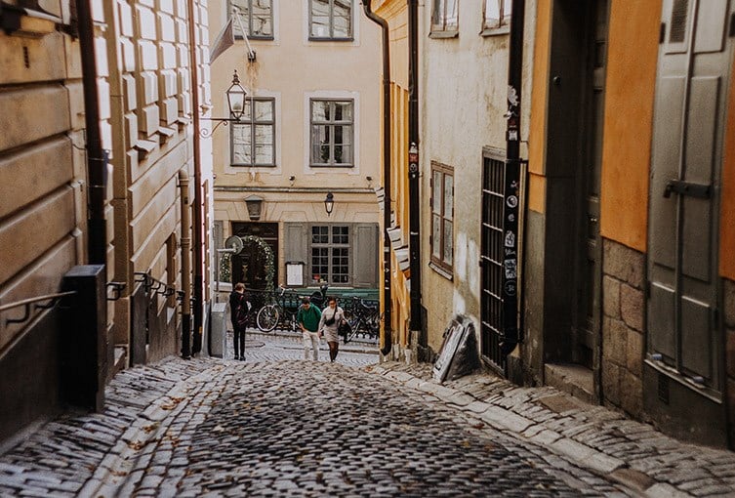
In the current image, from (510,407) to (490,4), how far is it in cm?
460

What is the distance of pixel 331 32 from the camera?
99.9 ft

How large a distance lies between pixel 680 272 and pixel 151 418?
476 cm

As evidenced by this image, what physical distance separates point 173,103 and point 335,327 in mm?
6401

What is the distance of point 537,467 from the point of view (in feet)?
24.0

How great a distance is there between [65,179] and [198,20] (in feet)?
42.0

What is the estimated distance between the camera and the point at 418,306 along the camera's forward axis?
16125 millimetres

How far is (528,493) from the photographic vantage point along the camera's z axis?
6496 mm

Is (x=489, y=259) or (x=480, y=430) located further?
(x=489, y=259)

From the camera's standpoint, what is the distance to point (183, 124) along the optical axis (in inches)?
721

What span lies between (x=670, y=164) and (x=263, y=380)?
21.5ft

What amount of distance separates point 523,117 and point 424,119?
535 cm

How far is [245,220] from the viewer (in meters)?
30.3

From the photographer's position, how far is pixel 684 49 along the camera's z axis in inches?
283

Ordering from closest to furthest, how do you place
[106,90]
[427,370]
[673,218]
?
[673,218]
[106,90]
[427,370]

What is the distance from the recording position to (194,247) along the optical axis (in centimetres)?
1953

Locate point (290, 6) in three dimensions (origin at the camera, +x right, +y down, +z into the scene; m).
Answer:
(-2.03, -6.39, 30.11)

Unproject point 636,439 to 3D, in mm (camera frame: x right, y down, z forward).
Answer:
(1799, 1274, 7629)

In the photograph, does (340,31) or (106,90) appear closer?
(106,90)

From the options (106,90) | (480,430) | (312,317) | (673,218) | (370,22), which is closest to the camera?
(673,218)

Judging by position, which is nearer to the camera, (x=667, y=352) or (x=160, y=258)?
(x=667, y=352)

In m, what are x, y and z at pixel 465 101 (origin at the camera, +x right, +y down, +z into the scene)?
(1.13, -1.70, 13.17)

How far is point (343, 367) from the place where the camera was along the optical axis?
15836 mm
